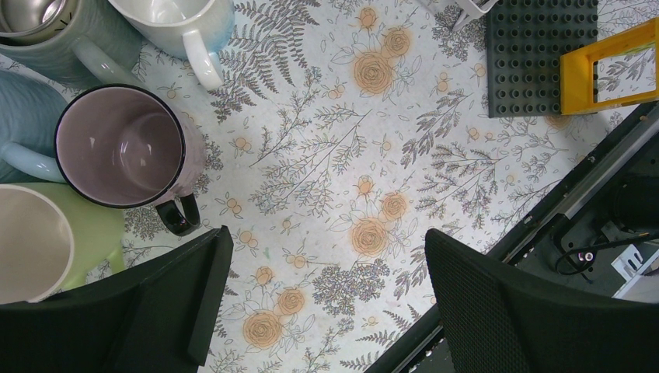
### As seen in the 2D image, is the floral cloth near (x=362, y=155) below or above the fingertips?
Above

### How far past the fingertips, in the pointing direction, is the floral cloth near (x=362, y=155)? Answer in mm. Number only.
171

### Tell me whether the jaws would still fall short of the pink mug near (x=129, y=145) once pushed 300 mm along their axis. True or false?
False

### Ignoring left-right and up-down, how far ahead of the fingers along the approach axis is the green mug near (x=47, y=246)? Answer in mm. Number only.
48

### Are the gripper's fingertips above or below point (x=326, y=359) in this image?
Above

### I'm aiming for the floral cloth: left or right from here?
right

